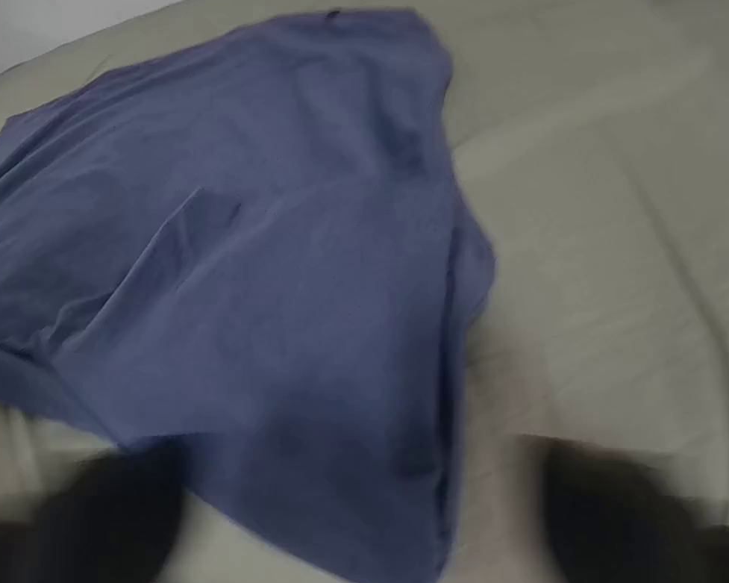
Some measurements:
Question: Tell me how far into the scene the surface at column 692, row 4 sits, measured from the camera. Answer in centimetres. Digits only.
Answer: 32.1

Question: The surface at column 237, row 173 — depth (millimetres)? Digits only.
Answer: 280

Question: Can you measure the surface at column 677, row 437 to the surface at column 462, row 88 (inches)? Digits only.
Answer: 10.5

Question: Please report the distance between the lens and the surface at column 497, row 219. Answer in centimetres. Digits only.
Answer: 21.3

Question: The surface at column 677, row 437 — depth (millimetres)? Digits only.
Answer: 134

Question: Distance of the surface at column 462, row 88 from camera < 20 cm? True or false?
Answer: False

